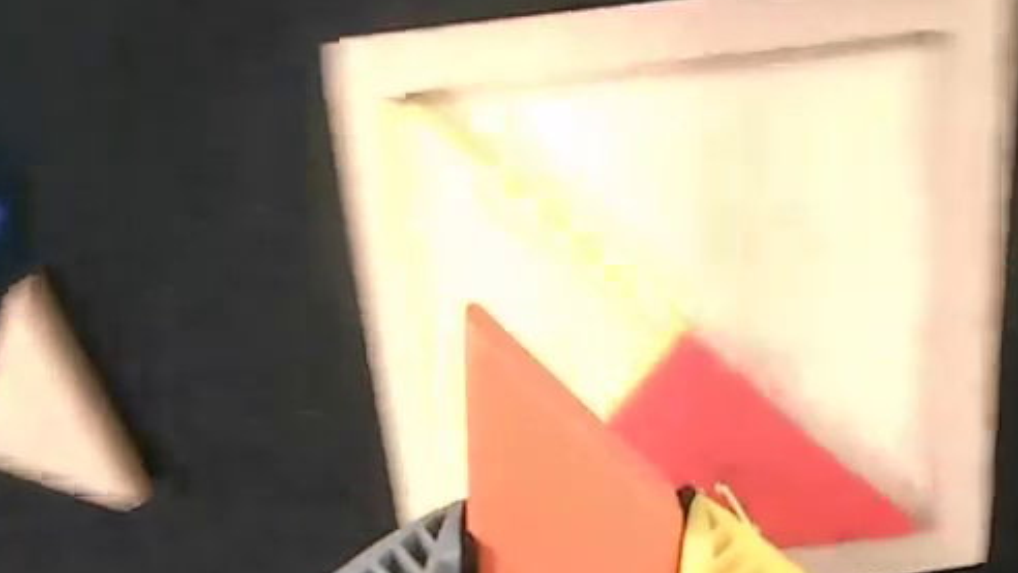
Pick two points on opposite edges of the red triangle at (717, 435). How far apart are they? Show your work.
True size ≈ 5.6 cm
Edges: (646, 377), (848, 541)
Size in the image = √((848 − 646)² + (541 − 377)²) = 260 px
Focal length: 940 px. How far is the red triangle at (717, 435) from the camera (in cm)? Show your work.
Distance = focal length × true size ÷ size in the image = 940 × 5.6 ÷ 260 = 20.2 cm
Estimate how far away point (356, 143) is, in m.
0.17
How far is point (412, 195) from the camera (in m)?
0.18
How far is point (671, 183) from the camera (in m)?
0.18
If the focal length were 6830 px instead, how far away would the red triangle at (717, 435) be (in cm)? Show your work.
Distance = focal length × true size ÷ size in the image = 6830 × 5.6 ÷ 260 = 147.1 cm
